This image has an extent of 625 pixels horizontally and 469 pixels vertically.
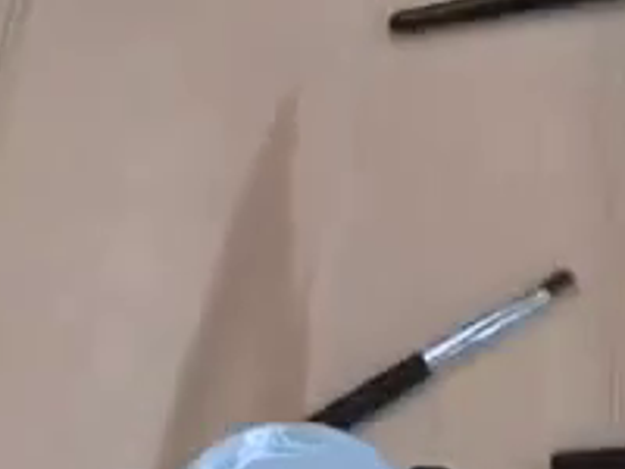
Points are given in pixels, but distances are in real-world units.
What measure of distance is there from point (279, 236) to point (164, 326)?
34 mm

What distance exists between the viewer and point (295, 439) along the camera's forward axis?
0.314 feet

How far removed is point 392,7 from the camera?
0.262 metres

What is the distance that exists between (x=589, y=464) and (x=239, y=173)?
102mm

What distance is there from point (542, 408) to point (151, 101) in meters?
0.119

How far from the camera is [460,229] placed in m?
0.234

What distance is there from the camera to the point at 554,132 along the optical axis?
0.799ft

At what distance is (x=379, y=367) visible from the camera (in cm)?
22.1

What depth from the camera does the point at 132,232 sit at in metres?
0.239

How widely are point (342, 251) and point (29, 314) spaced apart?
0.242ft

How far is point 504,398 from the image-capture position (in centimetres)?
21.6

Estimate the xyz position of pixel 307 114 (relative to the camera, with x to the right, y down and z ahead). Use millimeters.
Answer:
(-2, -28, 250)

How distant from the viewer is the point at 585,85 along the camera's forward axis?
0.249 m

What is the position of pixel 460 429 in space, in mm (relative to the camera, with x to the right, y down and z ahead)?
(30, 41, 214)

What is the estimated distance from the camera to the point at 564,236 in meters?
0.232

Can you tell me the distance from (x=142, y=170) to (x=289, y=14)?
0.056 meters

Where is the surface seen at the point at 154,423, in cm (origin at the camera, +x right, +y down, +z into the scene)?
(-3.5, 4.2, 21.8)
